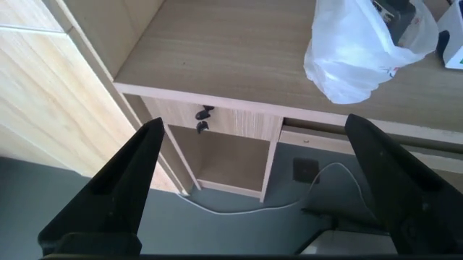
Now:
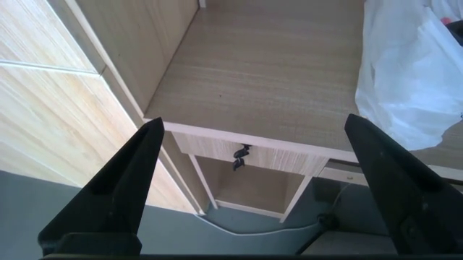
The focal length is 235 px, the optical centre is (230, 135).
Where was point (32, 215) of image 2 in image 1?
[20, 197]
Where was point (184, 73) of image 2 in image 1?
[153, 44]
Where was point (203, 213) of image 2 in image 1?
[187, 193]
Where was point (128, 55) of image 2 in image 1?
[95, 20]
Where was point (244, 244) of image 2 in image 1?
[225, 222]
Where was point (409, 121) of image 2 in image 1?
[339, 75]
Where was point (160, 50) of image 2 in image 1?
[129, 22]
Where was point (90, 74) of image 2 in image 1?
[57, 33]
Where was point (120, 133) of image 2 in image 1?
[94, 99]
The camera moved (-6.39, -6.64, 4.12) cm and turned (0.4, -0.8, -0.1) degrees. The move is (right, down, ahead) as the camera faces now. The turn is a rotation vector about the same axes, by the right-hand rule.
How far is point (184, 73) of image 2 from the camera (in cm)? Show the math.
Match in image 1: (153, 44)
Lens distortion: small
Corrected for the turn = (153, 44) rotated by (-0.4, 0.8, 0.1) degrees = (157, 46)
Parallax in x = 157 − 184 = -27 px
Pixels from centre = 157 − 230 = -73 px
Depth = (focal length × move right − pixels from centre × move ahead) / parallax = (235 × (-6.39) − (-73) × 4.12) / (-27) = (-1501.65 − (-300.76)) / (-27) = -1200.89 / (-27) = 44.5 cm
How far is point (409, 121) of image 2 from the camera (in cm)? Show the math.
Match in image 1: (339, 75)
Lens distortion: small
Corrected for the turn = (339, 75) rotated by (-0.4, 0.8, 0.1) degrees = (343, 77)
Parallax in x = 343 − 409 = -66 px
Pixels from centre = 343 − 230 = 113 px
Depth = (focal length × move right − pixels from centre × move ahead) / parallax = (235 × (-6.39) − 113 × 4.12) / (-66) = (-1501.65 − 465.56) / (-66) = -1967.21 / (-66) = 29.8 cm
